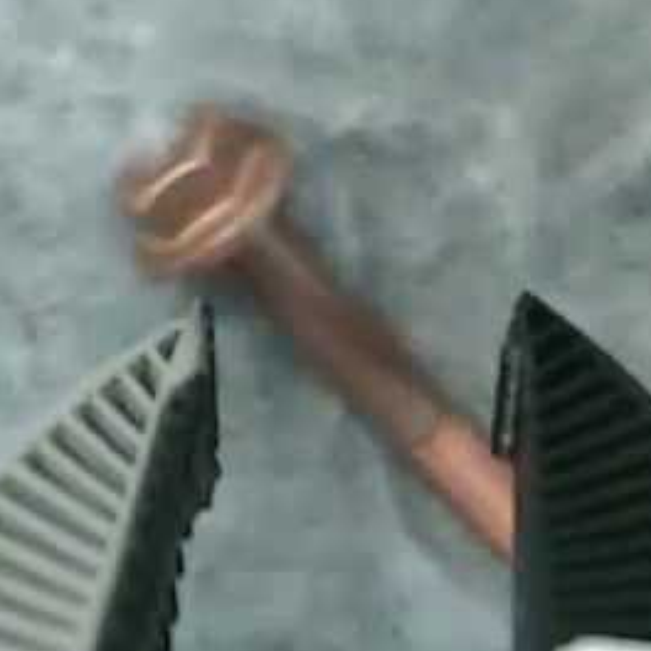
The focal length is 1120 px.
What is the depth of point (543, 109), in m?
0.131
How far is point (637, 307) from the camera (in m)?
0.139
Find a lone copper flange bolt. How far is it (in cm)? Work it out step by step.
Location: (284, 272)
Endpoints: (167, 146), (486, 544)
Size in pixels = √((486 - 167)² + (544 - 146)²) = 510 px
True size ≈ 6.2 cm
Distance from the camera = focal length · true size / size in pixels = 1120 · 6.2 / 510 = 13.6 cm
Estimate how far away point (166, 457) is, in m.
0.104
